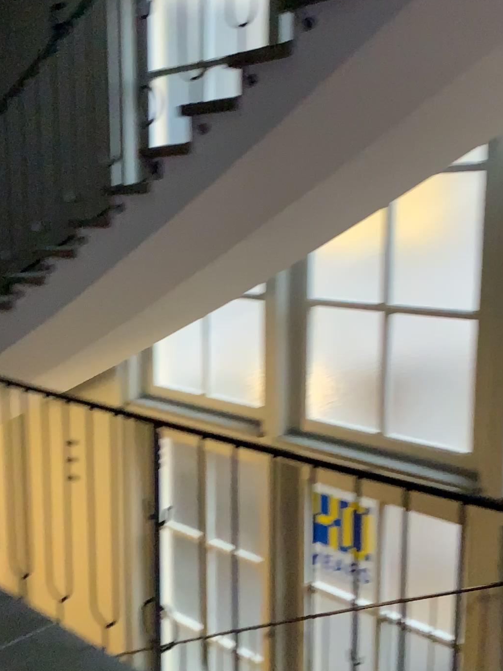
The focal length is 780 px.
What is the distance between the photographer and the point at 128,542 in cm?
264

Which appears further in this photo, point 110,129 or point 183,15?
point 110,129

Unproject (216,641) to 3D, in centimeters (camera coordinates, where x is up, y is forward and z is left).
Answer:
(-100, 256, 12)

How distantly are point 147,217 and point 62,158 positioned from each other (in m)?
0.66

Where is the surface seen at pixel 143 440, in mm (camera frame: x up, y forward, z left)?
(-350, 2583, 361)

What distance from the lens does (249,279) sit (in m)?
4.50

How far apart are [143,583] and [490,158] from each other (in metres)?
3.06

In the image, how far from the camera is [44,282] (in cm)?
418

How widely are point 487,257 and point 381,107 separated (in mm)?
1724

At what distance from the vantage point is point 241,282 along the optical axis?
4.52 metres

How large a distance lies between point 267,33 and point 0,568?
2.49 meters

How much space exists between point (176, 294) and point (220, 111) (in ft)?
4.22

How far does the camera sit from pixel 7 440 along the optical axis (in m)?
3.19

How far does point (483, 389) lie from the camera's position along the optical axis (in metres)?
4.56

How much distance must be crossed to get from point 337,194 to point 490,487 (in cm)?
202

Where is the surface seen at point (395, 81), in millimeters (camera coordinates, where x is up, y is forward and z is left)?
(938, 2879, -532)

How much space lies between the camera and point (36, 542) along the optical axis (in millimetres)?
3105

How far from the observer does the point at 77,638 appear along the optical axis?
2934mm

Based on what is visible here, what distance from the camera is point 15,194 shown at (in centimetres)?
418
